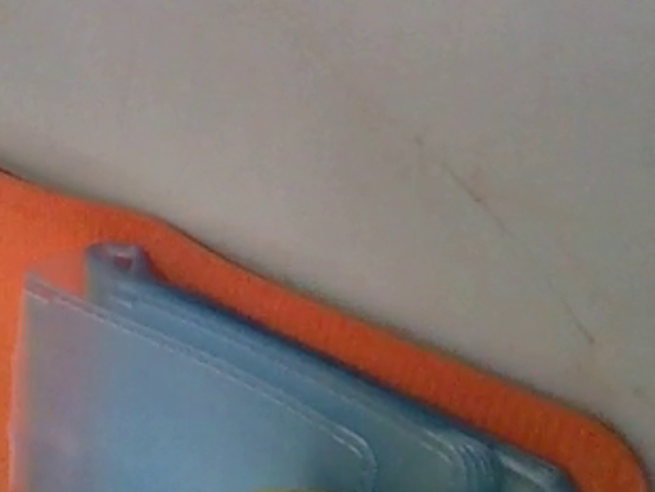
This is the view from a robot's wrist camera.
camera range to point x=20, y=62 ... 13.0 cm.
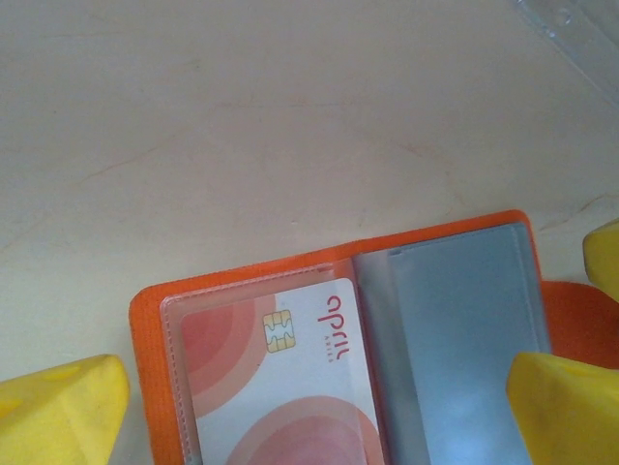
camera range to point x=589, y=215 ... 15.5 cm.
